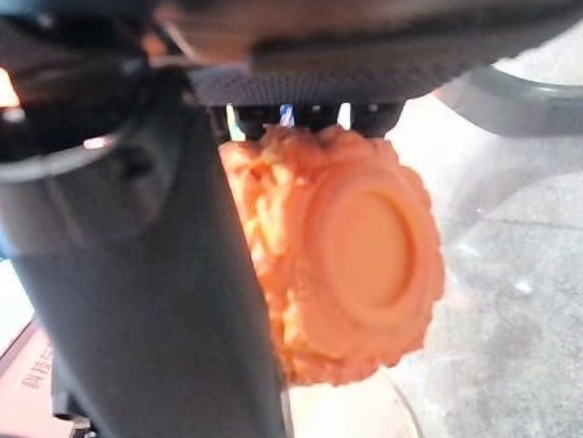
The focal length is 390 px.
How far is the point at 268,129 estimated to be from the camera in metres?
0.126

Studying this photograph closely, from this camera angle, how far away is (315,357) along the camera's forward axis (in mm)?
114

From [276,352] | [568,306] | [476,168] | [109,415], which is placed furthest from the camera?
[476,168]

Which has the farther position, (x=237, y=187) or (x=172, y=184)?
(x=237, y=187)

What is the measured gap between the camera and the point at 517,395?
521mm

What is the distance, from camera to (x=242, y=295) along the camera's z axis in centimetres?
7.4

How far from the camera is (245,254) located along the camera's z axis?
2.95 inches

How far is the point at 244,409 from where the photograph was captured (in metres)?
0.085

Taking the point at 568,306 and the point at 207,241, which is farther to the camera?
the point at 568,306

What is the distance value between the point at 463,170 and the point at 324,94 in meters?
0.744

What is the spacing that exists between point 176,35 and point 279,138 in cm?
7.6

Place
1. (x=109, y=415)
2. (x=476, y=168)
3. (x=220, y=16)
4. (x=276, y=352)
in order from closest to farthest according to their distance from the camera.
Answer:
(x=220, y=16)
(x=109, y=415)
(x=276, y=352)
(x=476, y=168)

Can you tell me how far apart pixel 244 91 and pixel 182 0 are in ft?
0.094

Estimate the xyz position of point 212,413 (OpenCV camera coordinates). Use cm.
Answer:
(-1.7, 4.0, 8.2)

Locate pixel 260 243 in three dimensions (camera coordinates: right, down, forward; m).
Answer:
(-0.009, 0.007, 0.112)

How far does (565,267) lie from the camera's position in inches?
20.71

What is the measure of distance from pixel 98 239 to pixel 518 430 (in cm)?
60.4

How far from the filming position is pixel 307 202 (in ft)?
0.375

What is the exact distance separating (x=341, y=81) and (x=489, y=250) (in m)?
0.650

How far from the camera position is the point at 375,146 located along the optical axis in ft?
0.417

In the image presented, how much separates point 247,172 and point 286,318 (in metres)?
0.045

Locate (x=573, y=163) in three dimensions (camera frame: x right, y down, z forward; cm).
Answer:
(39.3, -7.8, 56.4)

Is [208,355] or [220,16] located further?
[208,355]
